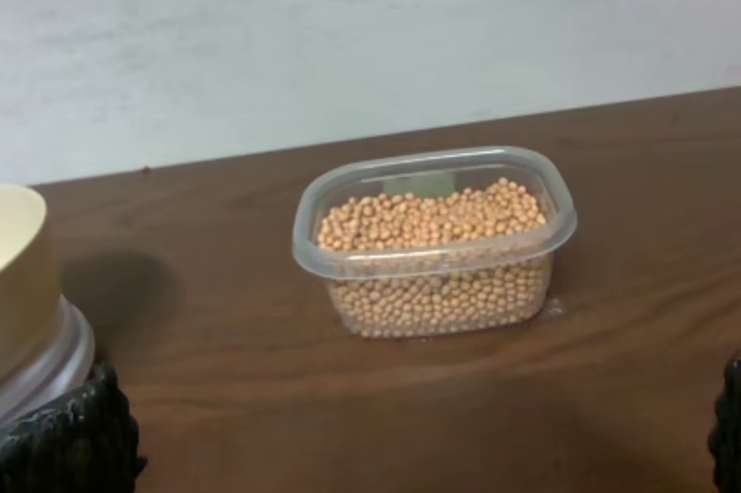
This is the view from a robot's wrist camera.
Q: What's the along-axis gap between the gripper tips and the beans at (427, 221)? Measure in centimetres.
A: 26.0 centimeters.
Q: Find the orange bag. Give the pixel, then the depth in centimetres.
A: I can't see the orange bag here.
